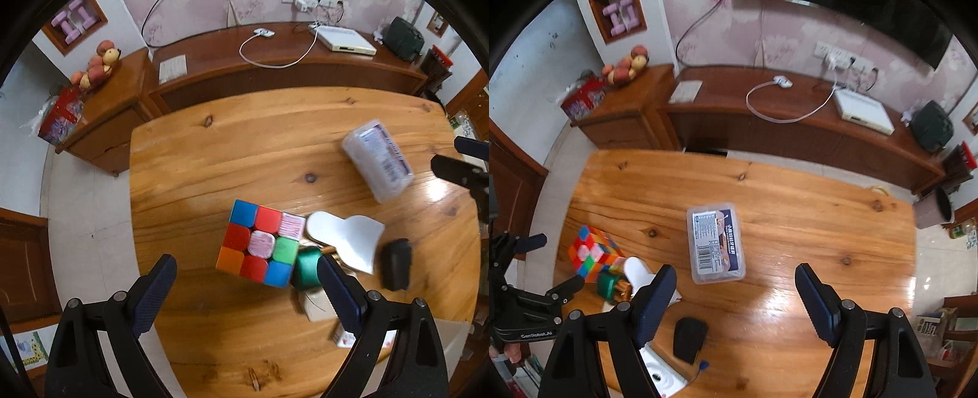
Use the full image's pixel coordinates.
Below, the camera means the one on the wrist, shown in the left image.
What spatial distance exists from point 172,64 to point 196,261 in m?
0.86

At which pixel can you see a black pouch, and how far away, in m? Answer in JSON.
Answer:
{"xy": [396, 262], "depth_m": 0.147}

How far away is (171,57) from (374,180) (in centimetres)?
95.5

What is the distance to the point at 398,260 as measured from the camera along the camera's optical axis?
147 mm

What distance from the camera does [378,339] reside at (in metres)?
0.04

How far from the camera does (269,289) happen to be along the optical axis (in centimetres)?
17.4

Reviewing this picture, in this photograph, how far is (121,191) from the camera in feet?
3.00

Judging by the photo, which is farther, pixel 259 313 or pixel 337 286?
pixel 259 313

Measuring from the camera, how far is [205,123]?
0.693ft

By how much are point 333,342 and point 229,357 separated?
121mm

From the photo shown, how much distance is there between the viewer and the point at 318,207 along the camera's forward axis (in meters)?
0.19

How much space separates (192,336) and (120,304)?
0.491ft

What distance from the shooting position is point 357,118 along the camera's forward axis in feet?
0.67

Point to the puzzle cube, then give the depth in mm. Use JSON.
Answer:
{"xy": [261, 242], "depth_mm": 130}

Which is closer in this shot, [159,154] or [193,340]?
[193,340]

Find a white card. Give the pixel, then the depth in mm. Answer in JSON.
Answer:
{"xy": [348, 242], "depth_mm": 158}

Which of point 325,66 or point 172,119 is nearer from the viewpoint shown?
point 172,119

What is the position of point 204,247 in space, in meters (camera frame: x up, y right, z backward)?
(-0.043, -0.042, -0.185)

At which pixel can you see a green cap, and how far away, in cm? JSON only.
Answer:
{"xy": [307, 270], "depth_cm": 14.1}

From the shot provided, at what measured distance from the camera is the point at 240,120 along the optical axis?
20.9 cm

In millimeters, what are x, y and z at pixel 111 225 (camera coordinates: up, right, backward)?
(-119, -773, -885)
